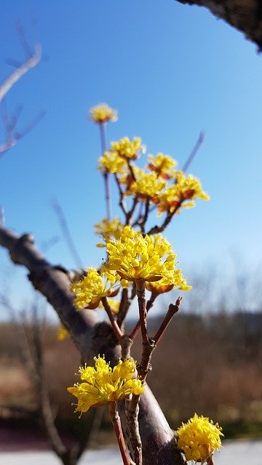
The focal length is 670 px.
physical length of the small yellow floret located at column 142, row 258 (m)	0.020
